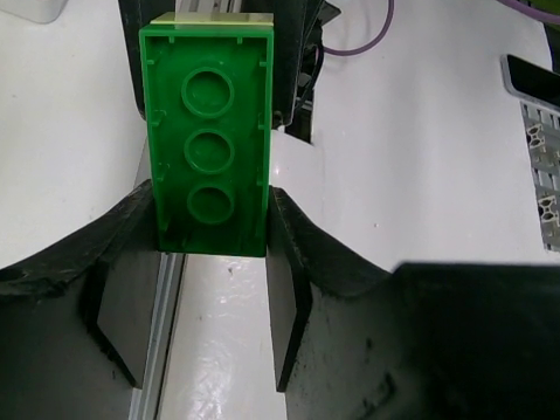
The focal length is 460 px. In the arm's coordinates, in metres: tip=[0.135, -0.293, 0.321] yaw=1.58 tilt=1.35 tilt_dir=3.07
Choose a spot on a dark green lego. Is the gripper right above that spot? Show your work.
Dark green lego: at (206, 63)
Spot straight below the gripper: (212, 194)
Gap right in the picture ≈ -0.016 m
Gap up in the picture ≈ 0.019 m
Picture right, in the arm's axes = (cos(yaw), sin(yaw)) = (cos(1.58), sin(1.58)) = (-0.009, 1.000)
Picture up, in the arm's axes = (-sin(yaw), cos(yaw)) = (-1.000, -0.009)
Move = gap right * picture right + gap up * picture up = -0.016 * (-0.009, 1.000) + 0.019 * (-1.000, -0.009) = (-0.019, -0.016) m
Goal = tip + move = (0.135, -0.293) + (-0.019, -0.016) = (0.116, -0.309) m
Distance to move = sqrt((-0.019)^2 + (-0.016)^2) = 0.025 m
Lined up (within 0.02 m)? 0.025 >= 0.02, so no
